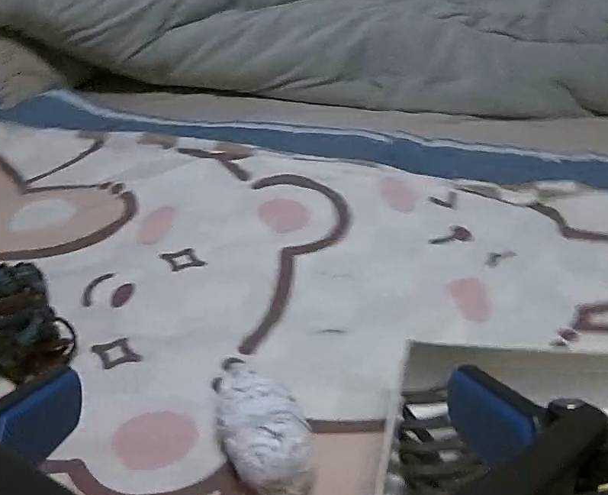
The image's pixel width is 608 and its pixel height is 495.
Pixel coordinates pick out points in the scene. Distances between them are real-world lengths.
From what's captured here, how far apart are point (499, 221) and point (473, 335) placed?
0.135 meters

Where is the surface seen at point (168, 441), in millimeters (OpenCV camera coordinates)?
(-76, 112, 307)

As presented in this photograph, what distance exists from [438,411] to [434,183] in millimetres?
264

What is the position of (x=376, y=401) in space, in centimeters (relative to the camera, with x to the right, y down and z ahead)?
(4.5, 9.3, 33.6)

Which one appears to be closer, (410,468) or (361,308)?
(410,468)

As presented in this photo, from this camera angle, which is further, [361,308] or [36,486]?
[361,308]

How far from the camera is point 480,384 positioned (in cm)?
11.5

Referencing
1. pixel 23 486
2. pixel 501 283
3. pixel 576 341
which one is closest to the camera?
pixel 23 486

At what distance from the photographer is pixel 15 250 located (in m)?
0.443

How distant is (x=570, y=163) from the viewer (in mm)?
551

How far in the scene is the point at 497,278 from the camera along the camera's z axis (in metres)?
0.416

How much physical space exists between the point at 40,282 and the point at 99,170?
17.8 cm

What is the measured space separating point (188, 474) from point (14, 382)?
0.139 meters

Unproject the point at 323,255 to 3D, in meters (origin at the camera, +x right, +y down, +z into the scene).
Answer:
(0.015, 0.006, 0.436)

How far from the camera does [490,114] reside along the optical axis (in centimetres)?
65.2

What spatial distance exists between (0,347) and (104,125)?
33.9cm

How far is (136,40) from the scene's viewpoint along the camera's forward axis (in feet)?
2.186

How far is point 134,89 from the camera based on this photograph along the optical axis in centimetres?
73.7

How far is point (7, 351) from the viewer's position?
0.320 metres

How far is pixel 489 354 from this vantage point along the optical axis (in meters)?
0.305

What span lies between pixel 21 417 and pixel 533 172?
1.746ft

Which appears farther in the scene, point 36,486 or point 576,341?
point 576,341

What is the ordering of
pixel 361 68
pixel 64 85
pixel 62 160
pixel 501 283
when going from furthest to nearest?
pixel 64 85 > pixel 361 68 > pixel 62 160 > pixel 501 283
